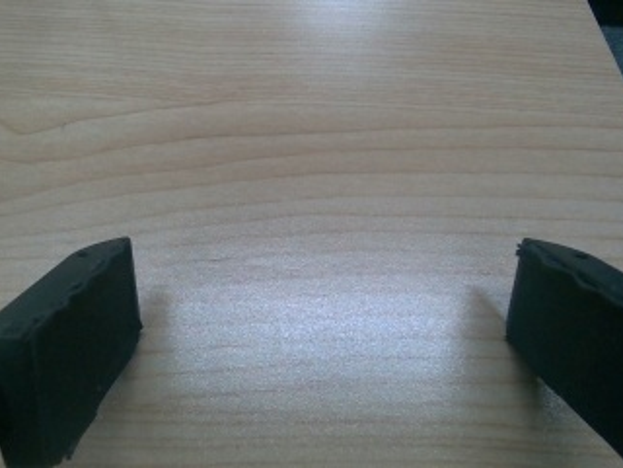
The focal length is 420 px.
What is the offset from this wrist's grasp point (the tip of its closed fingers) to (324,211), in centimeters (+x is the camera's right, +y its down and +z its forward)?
(0.2, -1.3, 0.5)

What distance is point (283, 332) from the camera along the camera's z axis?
0.10 metres

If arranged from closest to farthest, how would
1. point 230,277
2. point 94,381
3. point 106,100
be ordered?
point 94,381
point 230,277
point 106,100

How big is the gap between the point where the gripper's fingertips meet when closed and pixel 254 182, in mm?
29

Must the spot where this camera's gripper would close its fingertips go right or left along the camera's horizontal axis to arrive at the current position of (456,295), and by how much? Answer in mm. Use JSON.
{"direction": "right", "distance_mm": 35}

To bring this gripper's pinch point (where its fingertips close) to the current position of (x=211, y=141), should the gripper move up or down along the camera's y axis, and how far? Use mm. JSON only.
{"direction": "up", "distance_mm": 34}

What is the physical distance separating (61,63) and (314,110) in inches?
3.47

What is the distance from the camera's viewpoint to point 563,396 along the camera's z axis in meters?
0.08

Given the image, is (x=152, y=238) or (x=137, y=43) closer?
(x=152, y=238)

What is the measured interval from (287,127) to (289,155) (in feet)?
0.04

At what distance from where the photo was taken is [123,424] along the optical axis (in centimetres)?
9.0

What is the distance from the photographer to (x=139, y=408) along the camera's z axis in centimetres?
9.2

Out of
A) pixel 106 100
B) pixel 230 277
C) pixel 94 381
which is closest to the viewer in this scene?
pixel 94 381

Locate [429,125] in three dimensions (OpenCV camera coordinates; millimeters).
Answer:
(36, -34, 134)

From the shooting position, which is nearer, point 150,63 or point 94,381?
point 94,381

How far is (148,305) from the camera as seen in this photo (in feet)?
0.34

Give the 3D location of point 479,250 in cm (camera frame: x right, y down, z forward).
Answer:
(4.4, 0.4, 11.5)

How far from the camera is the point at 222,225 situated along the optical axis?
114 millimetres

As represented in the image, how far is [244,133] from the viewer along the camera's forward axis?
128 mm

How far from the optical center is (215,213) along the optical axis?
115mm

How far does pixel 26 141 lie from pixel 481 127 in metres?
0.14

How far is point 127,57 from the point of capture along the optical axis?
14.1 centimetres

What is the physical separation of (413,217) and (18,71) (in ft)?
0.45

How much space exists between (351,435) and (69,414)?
0.187 feet

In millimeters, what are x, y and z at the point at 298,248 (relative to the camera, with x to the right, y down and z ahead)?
(-4, 4, 112)

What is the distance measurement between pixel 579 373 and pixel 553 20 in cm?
14.1

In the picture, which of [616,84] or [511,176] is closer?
[511,176]
